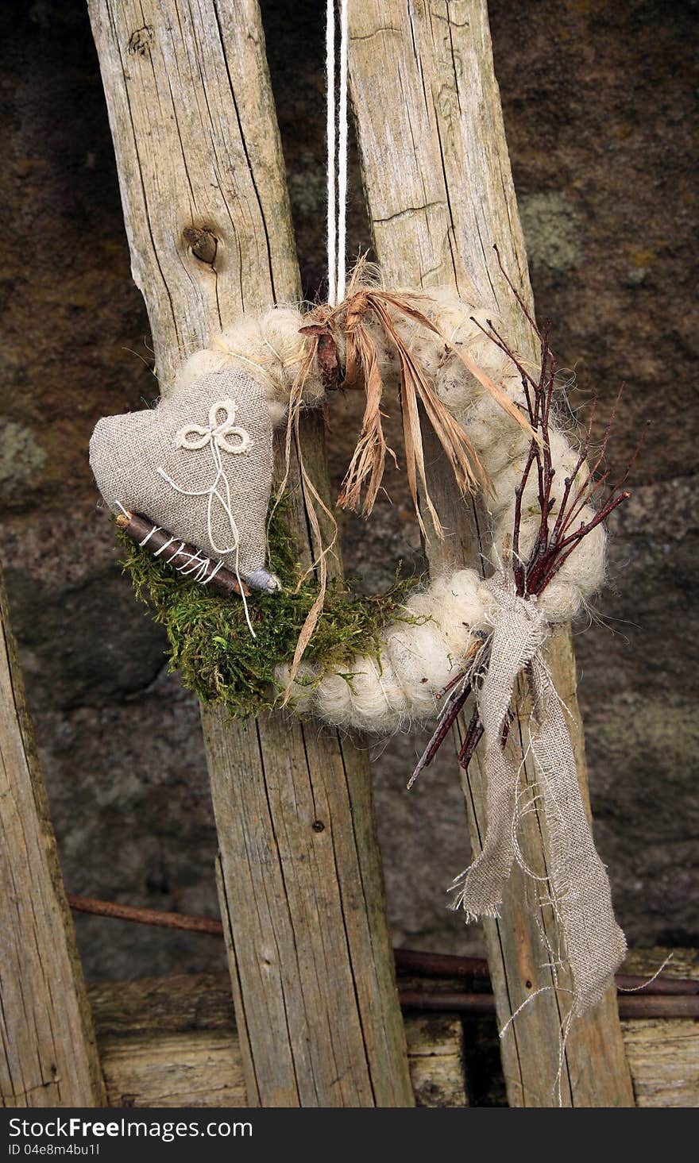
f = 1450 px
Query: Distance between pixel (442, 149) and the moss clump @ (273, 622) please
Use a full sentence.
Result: Measured point to point, pixel (442, 149) and the moss clump @ (273, 622) are 28.0 centimetres apart.
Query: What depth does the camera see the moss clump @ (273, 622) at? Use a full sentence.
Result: The z-distance from the camera to the moss clump @ (273, 622) is 76.7 centimetres.
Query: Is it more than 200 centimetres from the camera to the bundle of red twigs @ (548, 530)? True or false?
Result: false
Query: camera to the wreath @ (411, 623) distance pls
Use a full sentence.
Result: Along the camera's viewing axis, the wreath @ (411, 623) is 77.1 centimetres out.
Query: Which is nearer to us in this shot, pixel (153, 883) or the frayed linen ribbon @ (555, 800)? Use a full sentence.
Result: Looking at pixel (153, 883) and the frayed linen ribbon @ (555, 800), the camera sits closer to the frayed linen ribbon @ (555, 800).
